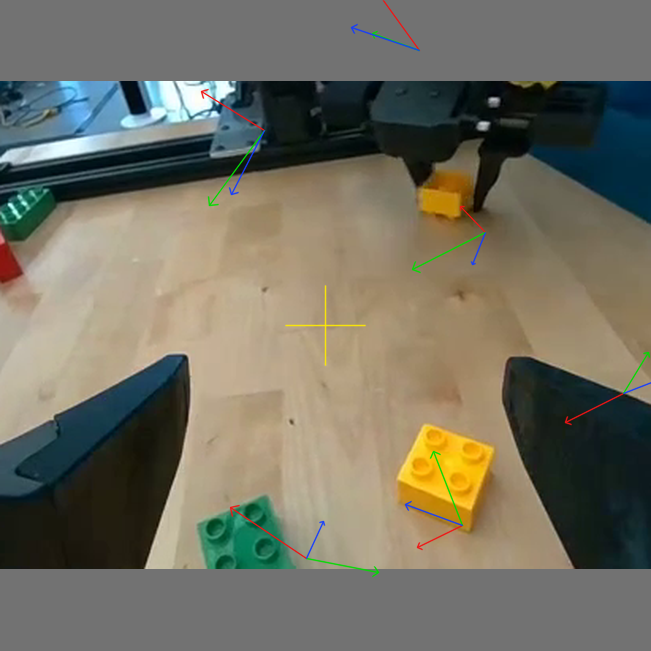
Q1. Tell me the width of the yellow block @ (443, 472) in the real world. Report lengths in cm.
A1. 3.3 cm.

